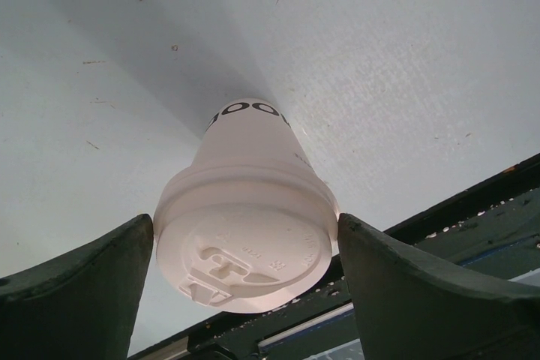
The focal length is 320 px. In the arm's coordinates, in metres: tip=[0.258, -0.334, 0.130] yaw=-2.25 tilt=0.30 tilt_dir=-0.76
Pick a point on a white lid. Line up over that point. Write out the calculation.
White lid: pixel (245, 225)
Going straight down, the gripper lands at: (245, 219)
Error right in the image ~ 0.000 m
Error up in the image ~ 0.011 m
Image right, in the arm's axes = (cos(yaw), sin(yaw)) = (cos(-2.25), sin(-2.25)) = (-0.628, -0.778)
Image up, in the arm's axes = (-sin(yaw), cos(yaw)) = (0.778, -0.628)
Move = error right * image right + error up * image up = 0.000 * (-0.628, -0.778) + 0.011 * (0.778, -0.628) = (0.009, -0.007) m
New position = tip + move = (0.258, -0.334) + (0.009, -0.007) = (0.267, -0.341) m
Length of the move = sqrt(0.009**2 + (-0.007)**2) = 0.011 m
Lined up before moving (within 0.02 m)? 0.011 < 0.02, so yes
